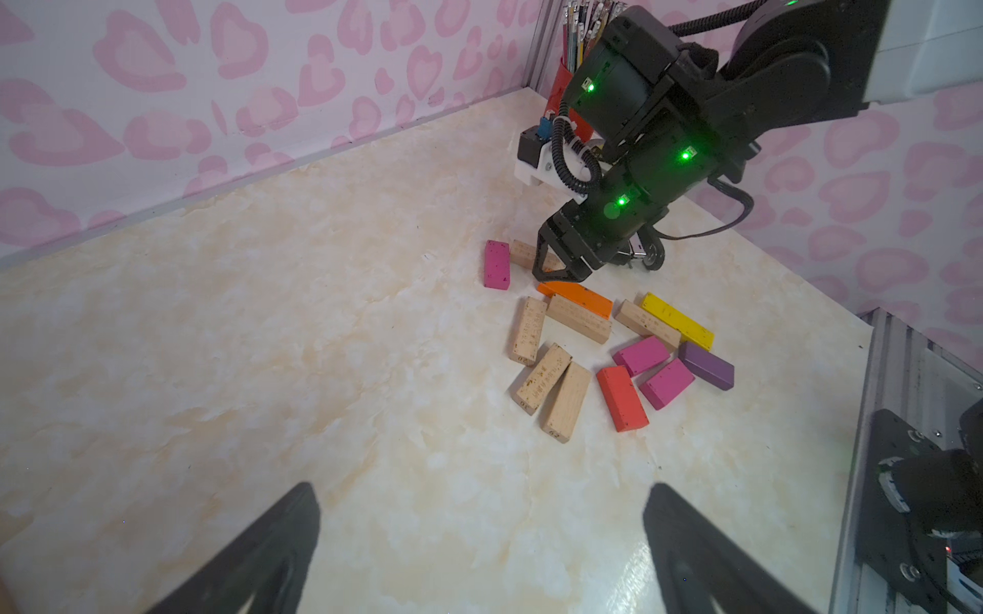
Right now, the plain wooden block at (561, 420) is 24.6 centimetres from the gripper tips.
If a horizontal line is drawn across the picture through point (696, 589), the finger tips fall above it.
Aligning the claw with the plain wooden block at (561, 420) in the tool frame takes 7.5 centimetres to the right and 15.0 centimetres down.
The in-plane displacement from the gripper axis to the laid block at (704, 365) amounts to 25.4 centimetres to the right and 14.6 centimetres down.
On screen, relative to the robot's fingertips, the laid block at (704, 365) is higher.
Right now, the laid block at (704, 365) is 38.9 centimetres from the gripper tips.
